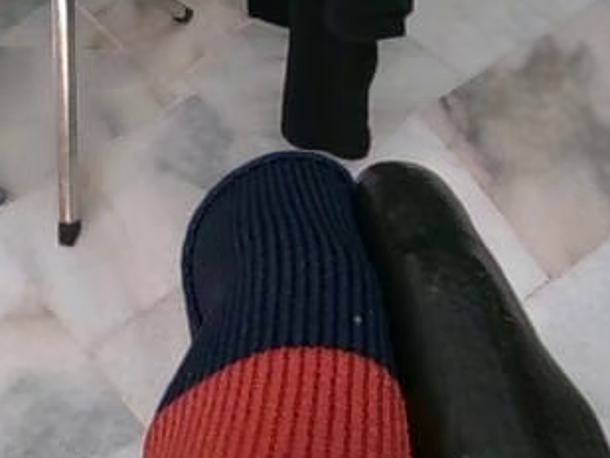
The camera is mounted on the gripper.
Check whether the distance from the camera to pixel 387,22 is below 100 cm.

Yes

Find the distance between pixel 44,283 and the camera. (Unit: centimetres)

99 cm

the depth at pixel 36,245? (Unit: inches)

40 in

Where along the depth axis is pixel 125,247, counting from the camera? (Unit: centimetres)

102 cm

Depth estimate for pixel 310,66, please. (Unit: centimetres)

87 cm

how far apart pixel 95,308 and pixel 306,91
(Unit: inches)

15 in

